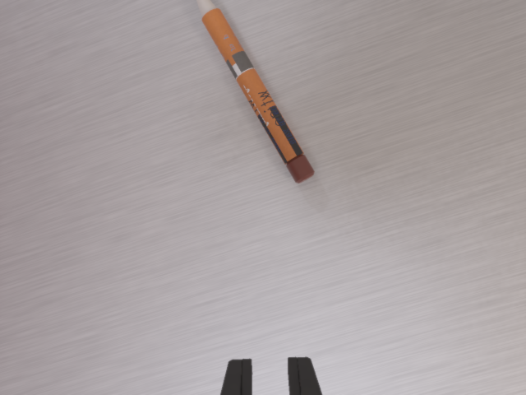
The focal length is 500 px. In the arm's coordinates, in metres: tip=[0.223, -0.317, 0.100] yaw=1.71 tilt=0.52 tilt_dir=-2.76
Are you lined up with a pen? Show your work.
Pen: pixel (256, 92)
Going straight down, the gripper lands at: (295, 299)
Error right in the picture ≈ -0.012 m
Error up in the picture ≈ 0.087 m
Picture right, in the arm's axes = (cos(yaw), sin(yaw)) = (cos(1.71), sin(1.71)) = (-0.139, 0.990)
Picture up, in the arm's axes = (-sin(yaw), cos(yaw)) = (-0.990, -0.139)
Move = error right × picture right + error up × picture up = -0.012 × (-0.139, 0.990) + 0.087 × (-0.990, -0.139) = (-0.084, -0.024) m
Target = tip + move = (0.223, -0.317) + (-0.084, -0.024) = (0.139, -0.341) m
Distance to move = √((-0.084)² + (-0.024)²) = 0.087 m
Lined up (within 0.02 m)? 0.087 ≥ 0.02, so no
